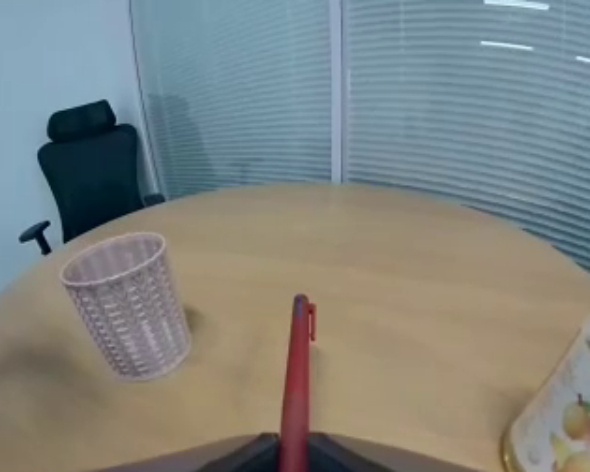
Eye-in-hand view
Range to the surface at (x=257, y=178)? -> around 1.074 m
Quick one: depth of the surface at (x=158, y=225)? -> around 0.570 m
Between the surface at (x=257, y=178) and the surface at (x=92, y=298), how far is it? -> around 0.945 m
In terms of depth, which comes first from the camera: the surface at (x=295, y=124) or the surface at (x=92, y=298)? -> the surface at (x=92, y=298)
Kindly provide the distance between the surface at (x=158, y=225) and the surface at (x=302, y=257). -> around 0.349 m
